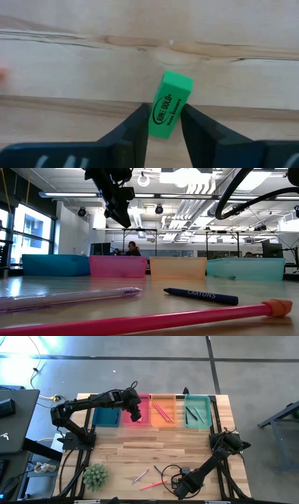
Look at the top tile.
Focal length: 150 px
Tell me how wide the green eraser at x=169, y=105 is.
~1.9 cm
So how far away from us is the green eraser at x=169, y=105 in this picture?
~9.6 cm
